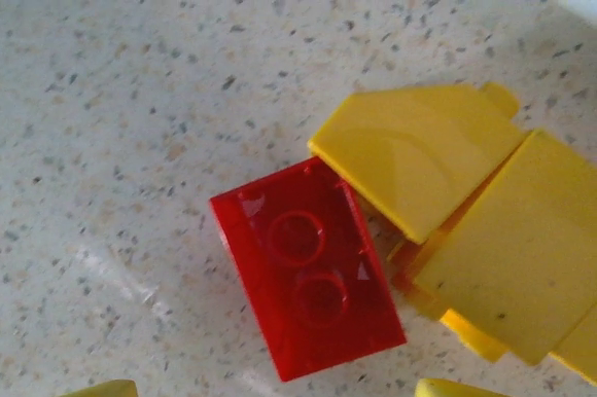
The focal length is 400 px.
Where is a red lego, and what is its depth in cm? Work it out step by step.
Pixel: (295, 237)
Opposite edges: (271, 175), (344, 361)
Apparent span = sqrt((344 - 271)^2 + (361 - 175)^2) = 200 px
Physical span: about 4.7 cm
Distance from the camera = focal length * physical span / apparent span = 400 * 4.7 / 200 = 9.4 cm
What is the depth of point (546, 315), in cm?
8.1
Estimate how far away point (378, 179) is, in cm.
8.2
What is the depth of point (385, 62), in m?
0.106
